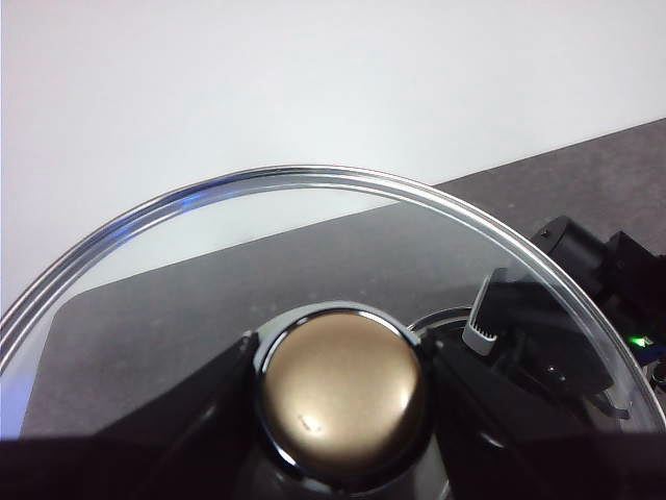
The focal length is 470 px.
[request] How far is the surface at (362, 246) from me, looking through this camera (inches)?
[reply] 33.3 inches
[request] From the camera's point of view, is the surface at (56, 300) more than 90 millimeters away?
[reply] yep
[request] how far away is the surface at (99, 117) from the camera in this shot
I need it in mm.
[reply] 698 millimeters
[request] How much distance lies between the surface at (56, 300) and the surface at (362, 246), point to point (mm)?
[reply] 681 millimeters
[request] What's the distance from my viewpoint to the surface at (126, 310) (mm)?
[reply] 804 millimeters
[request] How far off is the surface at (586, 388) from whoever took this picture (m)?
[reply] 0.262 meters
